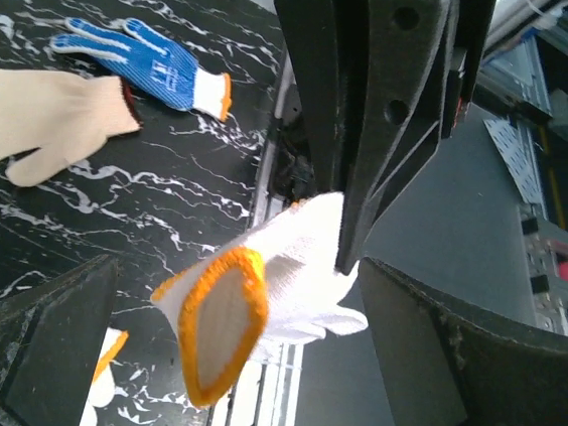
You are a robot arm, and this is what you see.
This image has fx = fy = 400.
How much left-right adjustment before the fingers are lined up with the white knit glove @ (59,114)? (in millimeters) Use a full sentence.
The horizontal offset in the image from the tool tip to the white knit glove @ (59,114) is 197 millimeters left.
What's the depth of the blue-dotted glove @ (147,58) in this frame? (in millimeters) Use a full sentence.
The blue-dotted glove @ (147,58) lies at roughly 496 millimeters from the camera.
What advance is still needed to bring the fingertips level with the white knit glove @ (59,114)? (in millimeters) Use a full sentence.
Along the tool axis, the white knit glove @ (59,114) sits beyond the tool tip by 276 millimeters.
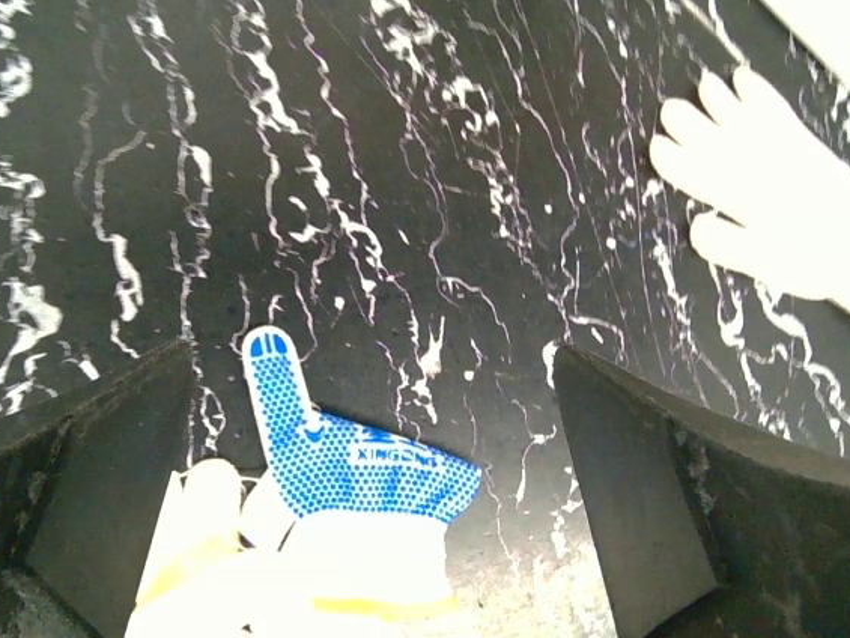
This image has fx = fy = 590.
How much left-right adjustment before the fingers are lined up with the glove @ (793,202)? (in millimeters) Use a full sentence.
The horizontal offset in the image from the tool tip to the glove @ (793,202) is 297 millimeters right.
What's the depth of the glove @ (793,202) in this frame? (in millimeters) Use a full sentence.
The glove @ (793,202) lies at roughly 416 millimeters from the camera.
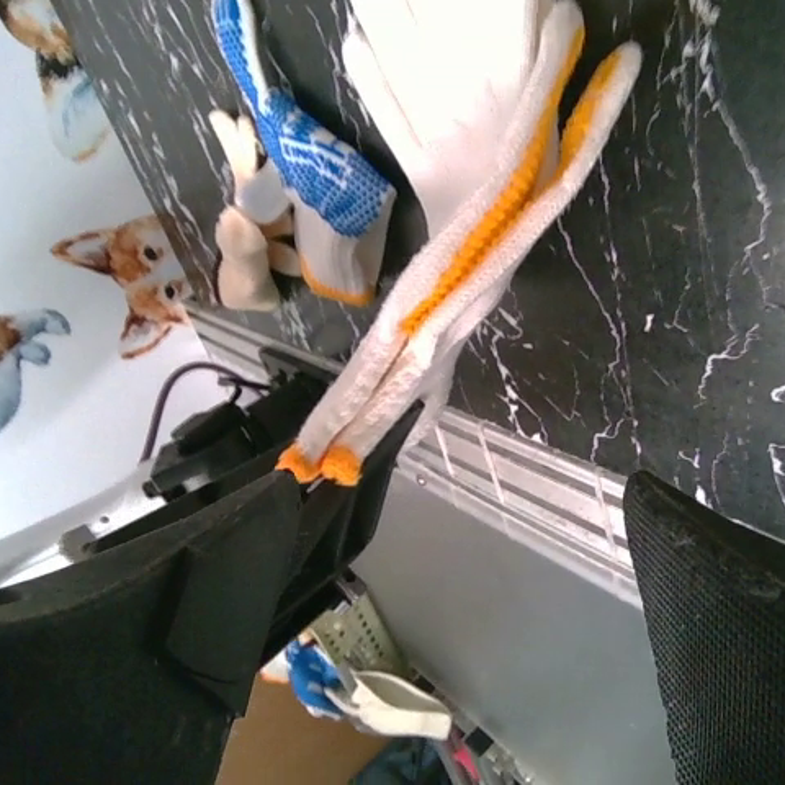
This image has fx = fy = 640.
How much left-right adjustment before the fingers are lined up with the glove @ (450,287)? (in millimeters) Use a full sentence.
The horizontal offset in the image from the tool tip to the glove @ (450,287) is 4 millimeters left.
What's the depth of the glove @ (450,287) in this frame? (in millimeters) Use a full sentence.
The glove @ (450,287) lies at roughly 201 millimeters from the camera.
